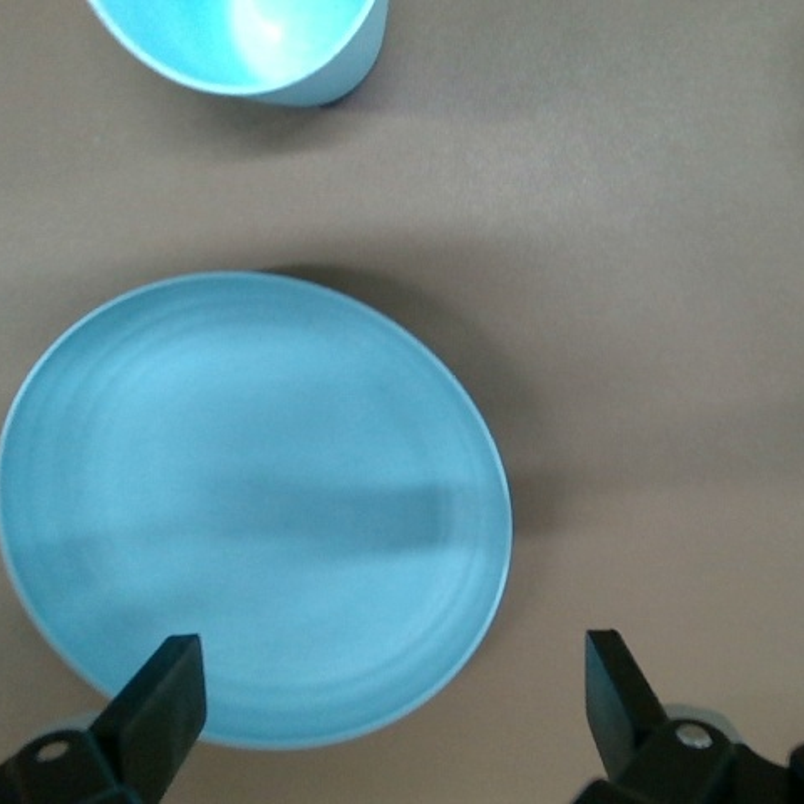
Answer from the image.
Question: Tell me the sideways offset of the blue cup near 270,51 relative to the end effector.
Answer: Roughly 48 millimetres left.

Question: How far must the end effector move forward until its tips are level with the blue plate near 240,461?
Answer: 105 millimetres in the pointing direction.

Question: In end-effector terms, how much left/right and up/down until the tool tip points at the blue plate near 240,461?
Answer: You'd go 70 millimetres left and 25 millimetres up.

Question: Measured only along the gripper's pointing direction, how far away from the fingertips is the blue cup near 270,51?
Answer: Around 83 millimetres to go.

